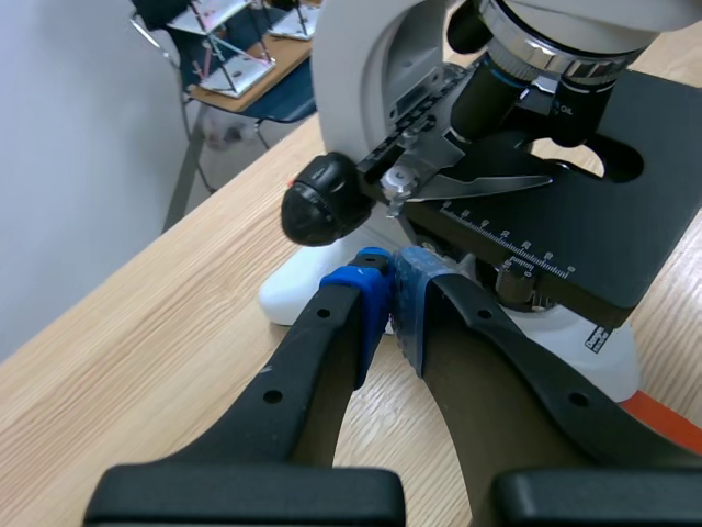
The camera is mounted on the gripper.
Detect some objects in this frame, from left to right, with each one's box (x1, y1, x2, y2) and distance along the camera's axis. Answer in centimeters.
white microscope: [259, 0, 702, 402], 19.2 cm
orange strip: [621, 391, 702, 455], 29.9 cm

